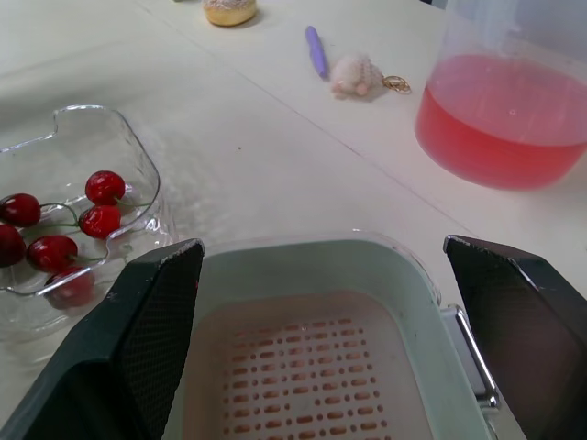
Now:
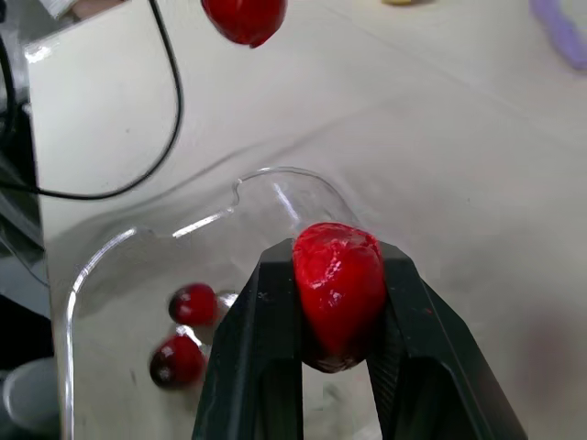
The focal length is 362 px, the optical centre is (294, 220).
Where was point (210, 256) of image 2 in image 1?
[37, 181]
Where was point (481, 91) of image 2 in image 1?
[259, 85]
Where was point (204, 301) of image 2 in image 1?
[24, 200]
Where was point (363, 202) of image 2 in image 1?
[164, 147]
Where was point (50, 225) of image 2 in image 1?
out of view
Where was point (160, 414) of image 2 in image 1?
out of view
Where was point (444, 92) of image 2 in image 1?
[236, 84]
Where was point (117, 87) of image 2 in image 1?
out of view
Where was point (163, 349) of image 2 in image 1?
out of view
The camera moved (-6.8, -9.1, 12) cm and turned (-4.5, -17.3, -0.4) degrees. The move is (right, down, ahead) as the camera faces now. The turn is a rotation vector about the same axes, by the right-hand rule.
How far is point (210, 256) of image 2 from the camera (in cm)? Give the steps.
Match in image 1: (37, 181)
Lens distortion: small
Without the rotation = (37, 181) rotated by (4.5, 17.3, 0.4) degrees = (174, 158)
Shift in y = 158 − 256 = -98 px
Pixels from centre = 158 − 220 = -62 px
Depth = (focal length × move down − pixels from centre × move ahead) / shift = (362 × (-9.1) − (-62) × 12) / (-98) = (-3294.2 − (-744)) / (-98) = -2550.2 / (-98) = 26.0 cm
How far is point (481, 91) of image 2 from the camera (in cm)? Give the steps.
Match in image 1: (259, 85)
Lens distortion: small
Without the rotation = (259, 85) rotated by (4.5, 17.3, 0.4) degrees = (371, 49)
Shift in x = 371 − 481 = -110 px
Pixels from centre = 371 − 294 = 77 px
Depth = (focal length × move right − pixels from centre × move ahead) / shift = (362 × (-6.8) − 77 × 12) / (-110) = (-2461.6 − 924) / (-110) = -3385.6 / (-110) = 30.8 cm
